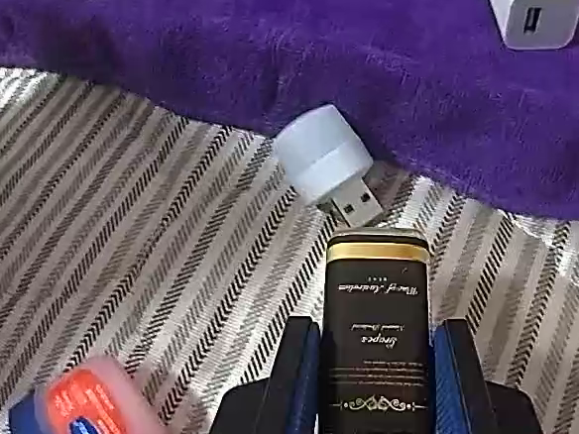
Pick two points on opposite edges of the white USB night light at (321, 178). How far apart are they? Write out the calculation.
Real size ≈ 2.2 cm
Endpoints: (298, 194), (366, 149)
Size in the image = √((366 − 298)² + (194 − 149)²) = 82 px
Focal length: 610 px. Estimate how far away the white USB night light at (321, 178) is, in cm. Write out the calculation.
Distance = focal length × real size ÷ size in the image = 610 × 2.2 ÷ 82 = 16.4 cm
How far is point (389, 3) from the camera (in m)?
0.225
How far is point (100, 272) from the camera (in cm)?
16.8
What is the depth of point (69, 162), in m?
0.192
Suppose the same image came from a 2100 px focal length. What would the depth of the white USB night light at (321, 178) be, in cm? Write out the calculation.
Distance = focal length × real size ÷ size in the image = 2100 × 2.2 ÷ 82 = 56.3 cm
